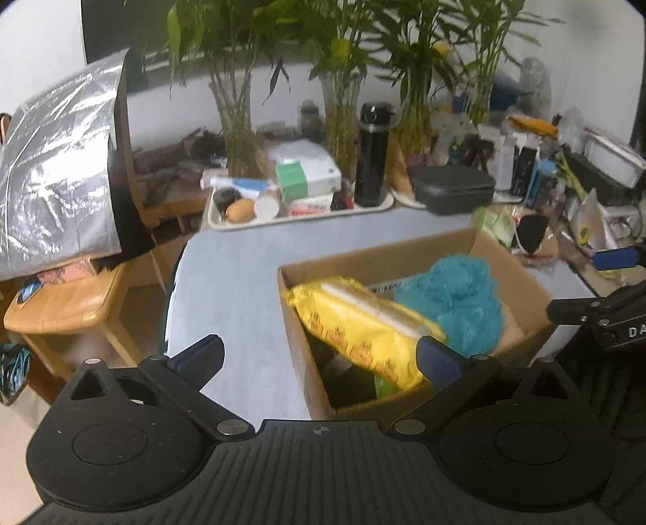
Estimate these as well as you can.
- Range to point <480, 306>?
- about 24.7 centimeters
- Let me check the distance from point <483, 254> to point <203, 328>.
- about 41.5 centimeters
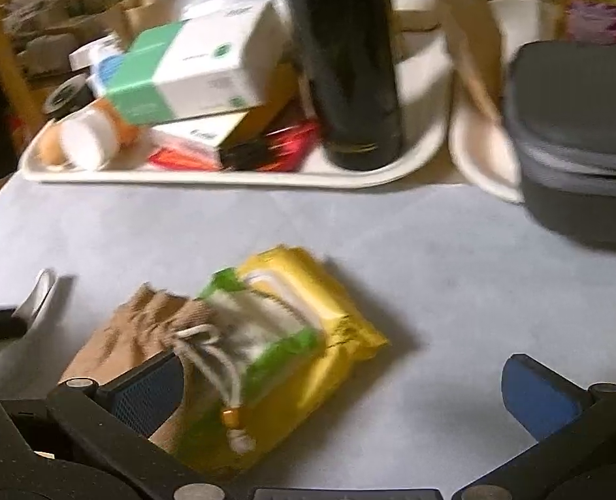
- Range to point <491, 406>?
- about 22.2 centimeters
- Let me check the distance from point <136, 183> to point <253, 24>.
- about 16.3 centimeters
